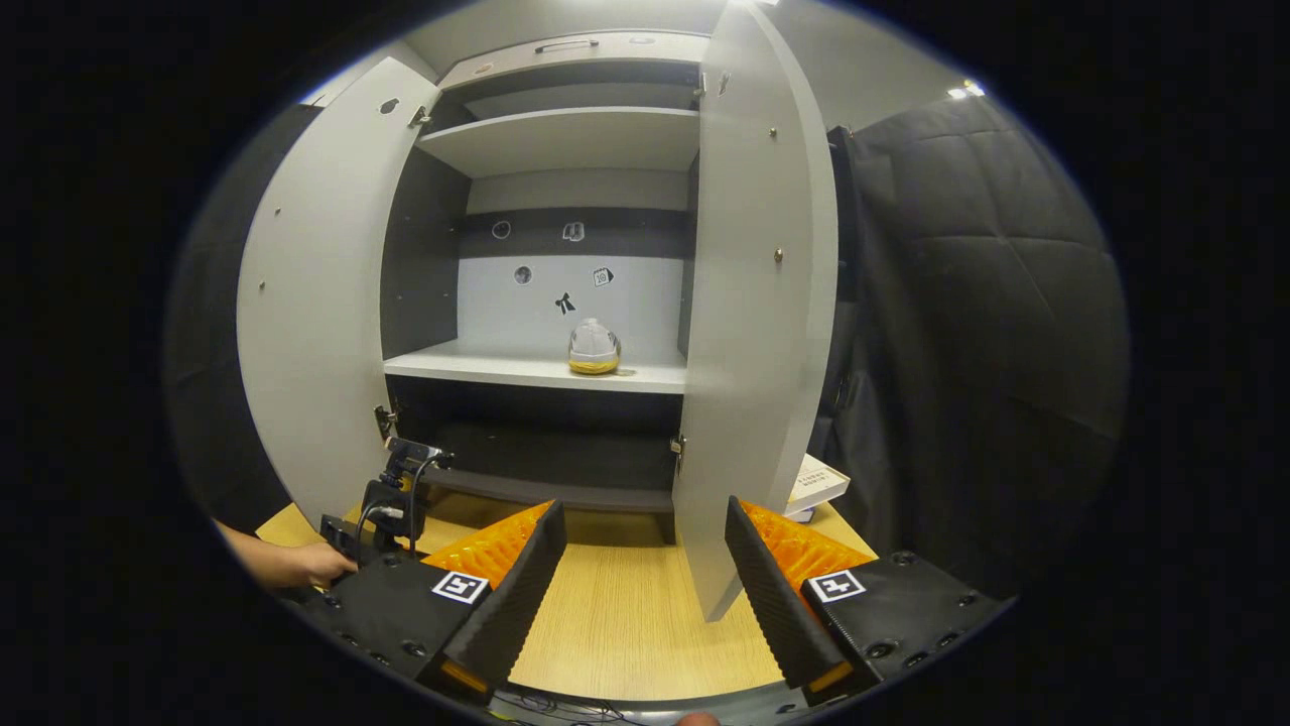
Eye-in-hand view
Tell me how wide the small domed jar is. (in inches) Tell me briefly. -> Close to 2.6 in.
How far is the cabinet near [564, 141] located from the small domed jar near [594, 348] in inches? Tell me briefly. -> They're about 17.1 in apart.
